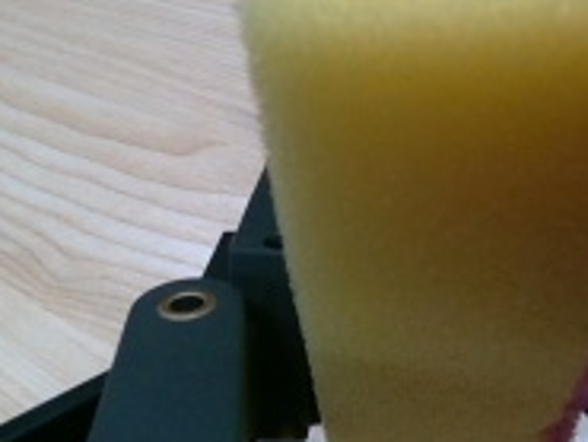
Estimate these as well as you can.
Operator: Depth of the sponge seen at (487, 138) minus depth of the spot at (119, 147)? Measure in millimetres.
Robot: -234 millimeters
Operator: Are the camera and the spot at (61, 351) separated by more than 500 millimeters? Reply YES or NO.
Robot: NO
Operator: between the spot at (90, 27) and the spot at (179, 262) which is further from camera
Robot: The spot at (90, 27)
